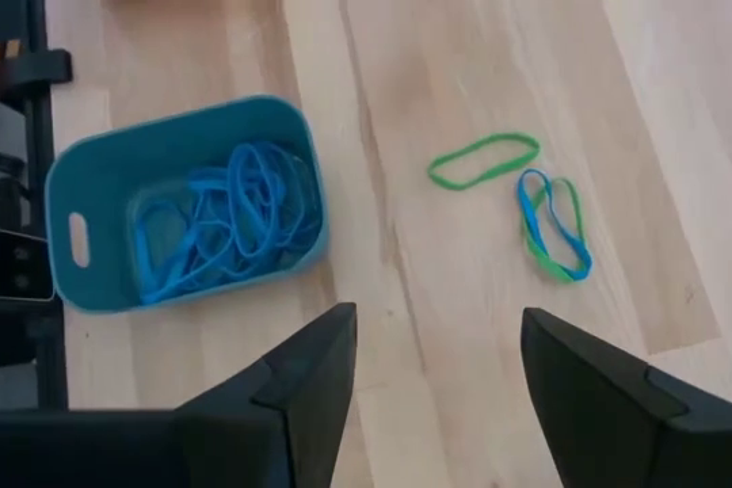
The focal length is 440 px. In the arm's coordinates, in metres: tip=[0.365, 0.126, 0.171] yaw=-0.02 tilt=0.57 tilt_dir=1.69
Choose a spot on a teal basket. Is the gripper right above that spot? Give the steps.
Teal basket: pixel (126, 167)
Going straight down, the gripper lands at: (442, 332)
Gap right in the image ≈ -0.199 m
Gap up in the image ≈ 0.103 m
Image right, in the arm's axes = (cos(yaw), sin(yaw)) = (cos(-0.02), sin(-0.02)) = (1.000, -0.020)
Image up, in the arm's axes = (-sin(yaw), cos(yaw)) = (0.020, 1.000)
Move = gap right · image right + gap up · image up = -0.199 · (1.000, -0.020) + 0.103 · (0.020, 1.000) = (-0.197, 0.107) m
New position = tip + move = (0.365, 0.126) + (-0.197, 0.107) = (0.168, 0.233) m
Length of the move = √((-0.197)² + 0.107²) = 0.224 m
Lined up (within 0.02 m)? 0.224 ≥ 0.02, so no
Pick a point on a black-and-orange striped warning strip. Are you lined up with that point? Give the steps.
Black-and-orange striped warning strip: pixel (0, 49)
Going straight down, the gripper lands at: (442, 332)
Gap right in the image ≈ -0.331 m
Gap up in the image ≈ 0.211 m
Image right, in the arm's axes = (cos(yaw), sin(yaw)) = (cos(-0.02), sin(-0.02)) = (1.000, -0.020)
Image up, in the arm's axes = (-sin(yaw), cos(yaw)) = (0.020, 1.000)
Move = gap right · image right + gap up · image up = -0.331 · (1.000, -0.020) + 0.211 · (0.020, 1.000) = (-0.327, 0.218) m
New position = tip + move = (0.365, 0.126) + (-0.327, 0.218) = (0.038, 0.344) m
Length of the move = √((-0.327)² + 0.218²) = 0.393 m
Lined up (within 0.02 m)? 0.393 ≥ 0.02, so no
